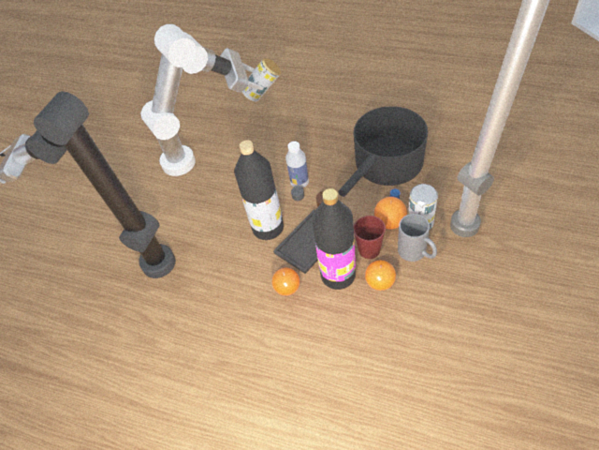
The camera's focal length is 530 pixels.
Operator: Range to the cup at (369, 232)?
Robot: 4.4 ft
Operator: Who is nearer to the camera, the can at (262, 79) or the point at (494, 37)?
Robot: the can at (262, 79)
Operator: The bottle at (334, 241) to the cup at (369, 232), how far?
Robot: 0.8 ft
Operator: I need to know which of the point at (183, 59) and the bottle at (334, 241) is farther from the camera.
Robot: the point at (183, 59)
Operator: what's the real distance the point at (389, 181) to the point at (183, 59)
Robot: 2.1 ft
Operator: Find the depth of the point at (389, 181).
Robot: 4.8 ft
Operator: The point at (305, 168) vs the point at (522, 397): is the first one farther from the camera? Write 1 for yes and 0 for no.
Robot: 1
